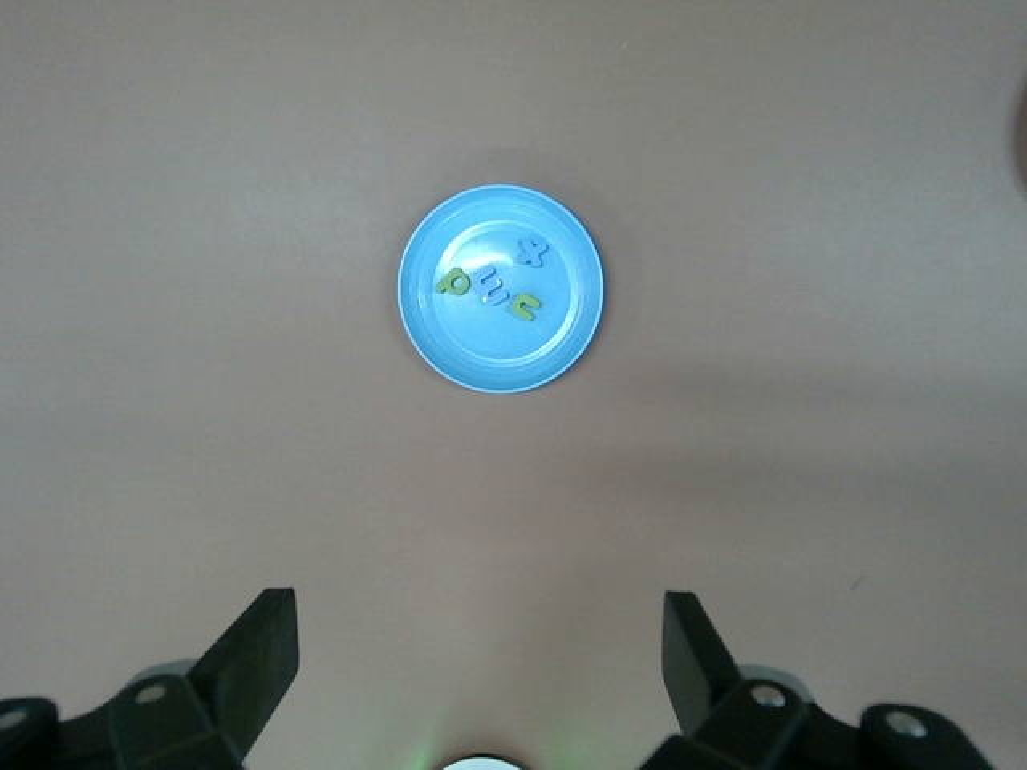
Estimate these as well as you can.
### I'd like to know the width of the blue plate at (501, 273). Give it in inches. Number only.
7.8

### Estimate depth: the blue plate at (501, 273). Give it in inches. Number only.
24.1

